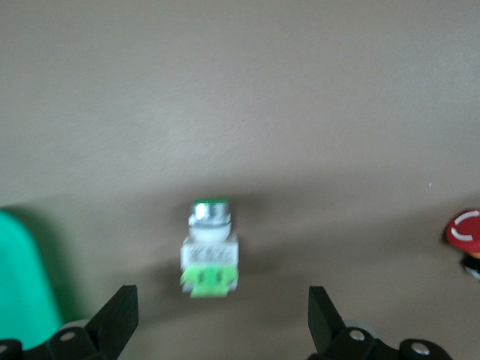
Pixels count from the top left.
Across and up/down, how far is the red cap at 465,231 from where the TCP is pointing? No need to be exact. If it isn't there, say "skip".
Answer: 174 millimeters right and 23 millimeters up
Find a green button. Give the pixel, then the depth in mm. If it isn't there, say "skip".
Answer: 210,256, 183 millimeters
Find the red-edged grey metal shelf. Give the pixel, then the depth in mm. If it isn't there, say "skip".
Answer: skip
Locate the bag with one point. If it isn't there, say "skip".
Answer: skip
